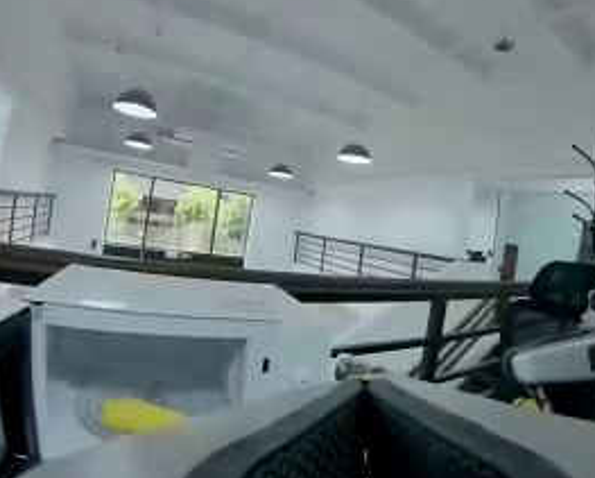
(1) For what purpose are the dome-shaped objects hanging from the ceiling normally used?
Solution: Lighting the room
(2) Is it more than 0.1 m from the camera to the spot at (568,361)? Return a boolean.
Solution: True
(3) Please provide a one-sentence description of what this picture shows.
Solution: The picture shows a white, open-fronted appliance resembling a microwave with a yellow object inside it, in a bright room with dark railings, hanging lamps and a large window.
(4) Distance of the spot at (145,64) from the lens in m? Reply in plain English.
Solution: 4.70 m, roughly.
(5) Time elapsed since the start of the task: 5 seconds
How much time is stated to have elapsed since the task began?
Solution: The stated elapsed time is 5 seconds.
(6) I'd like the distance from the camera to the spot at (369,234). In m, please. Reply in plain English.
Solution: Around 5.71 m.
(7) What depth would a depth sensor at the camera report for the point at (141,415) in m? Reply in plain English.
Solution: Maybe 0.49 m.
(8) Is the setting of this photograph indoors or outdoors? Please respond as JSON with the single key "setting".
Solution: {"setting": "indoors"}
